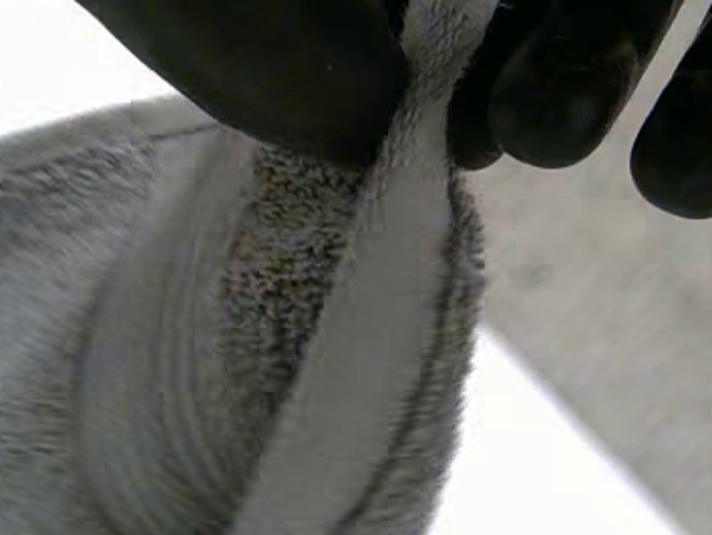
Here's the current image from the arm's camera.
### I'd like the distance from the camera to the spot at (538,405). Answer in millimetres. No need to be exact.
~708 mm

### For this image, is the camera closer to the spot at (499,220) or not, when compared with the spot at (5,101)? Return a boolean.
false

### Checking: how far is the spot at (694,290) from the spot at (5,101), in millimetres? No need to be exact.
~571 mm

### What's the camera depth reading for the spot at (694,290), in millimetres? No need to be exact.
~649 mm

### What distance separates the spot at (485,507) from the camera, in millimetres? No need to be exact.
~605 mm

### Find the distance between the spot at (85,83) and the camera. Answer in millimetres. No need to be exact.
~687 mm

